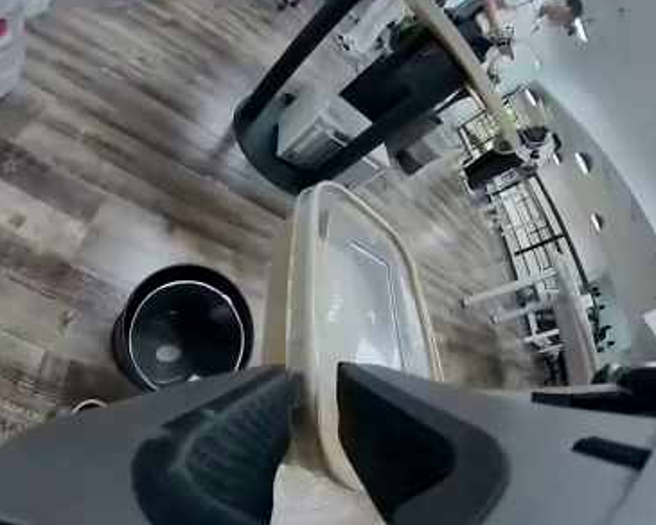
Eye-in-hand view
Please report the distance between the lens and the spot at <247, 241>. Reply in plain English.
As far as I can tell, the spot at <247, 241> is 86.3 centimeters from the camera.
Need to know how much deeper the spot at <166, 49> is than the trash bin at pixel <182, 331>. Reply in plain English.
Taking the trash bin at pixel <182, 331> as the reference, the spot at <166, 49> is farther away by 24.4 centimeters.
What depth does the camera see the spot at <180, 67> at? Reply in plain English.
The depth at the spot at <180, 67> is 87.6 centimeters.
